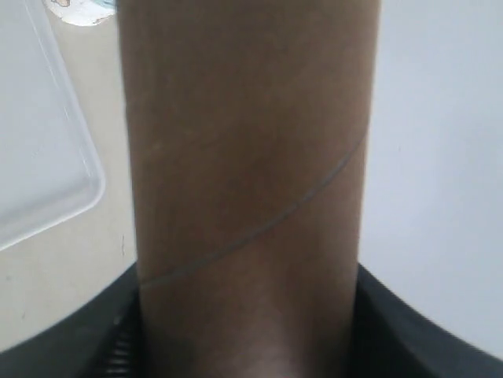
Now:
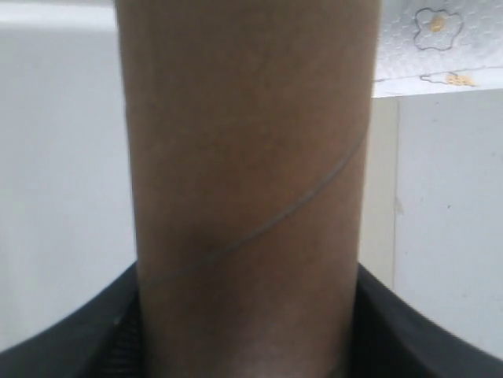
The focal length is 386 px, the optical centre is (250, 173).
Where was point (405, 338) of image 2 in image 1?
on the gripper
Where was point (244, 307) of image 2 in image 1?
moved
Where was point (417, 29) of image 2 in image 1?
out of view
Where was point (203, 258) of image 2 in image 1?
moved
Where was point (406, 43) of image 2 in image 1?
out of view
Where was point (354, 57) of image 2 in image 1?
moved
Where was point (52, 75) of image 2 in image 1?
out of view
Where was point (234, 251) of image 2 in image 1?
moved
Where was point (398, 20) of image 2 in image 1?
out of view
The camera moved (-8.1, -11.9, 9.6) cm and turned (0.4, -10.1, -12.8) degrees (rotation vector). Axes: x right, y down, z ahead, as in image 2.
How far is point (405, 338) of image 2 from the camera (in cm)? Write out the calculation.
In image 1: it moves with the camera, so can't triangulate
Depth ≈ 7.2 cm
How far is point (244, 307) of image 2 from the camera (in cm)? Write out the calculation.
In image 1: it moved, so can't triangulate
Depth ≈ 7.2 cm
